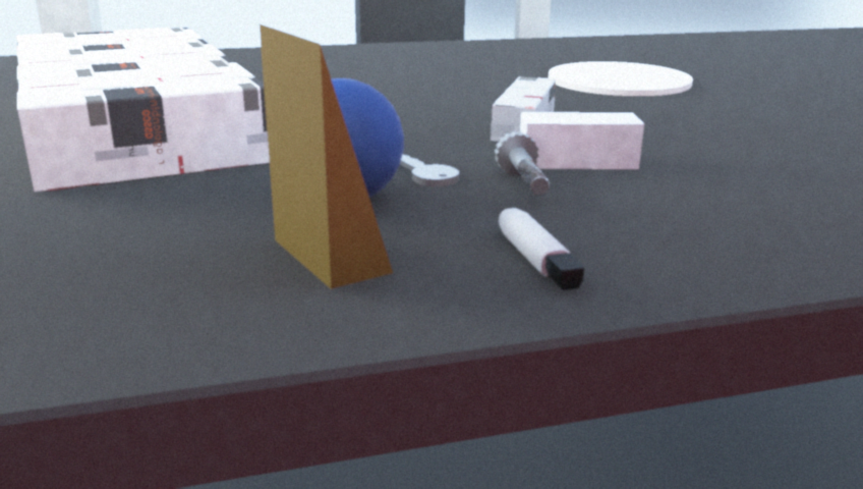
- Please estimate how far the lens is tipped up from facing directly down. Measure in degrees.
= 67
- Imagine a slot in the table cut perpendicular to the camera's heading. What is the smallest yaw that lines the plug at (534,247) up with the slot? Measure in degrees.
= 74
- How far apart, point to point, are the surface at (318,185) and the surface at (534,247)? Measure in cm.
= 7.4
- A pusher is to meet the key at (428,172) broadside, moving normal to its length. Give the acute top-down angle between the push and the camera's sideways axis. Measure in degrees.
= 32
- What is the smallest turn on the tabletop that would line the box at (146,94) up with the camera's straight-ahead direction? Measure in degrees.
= 26
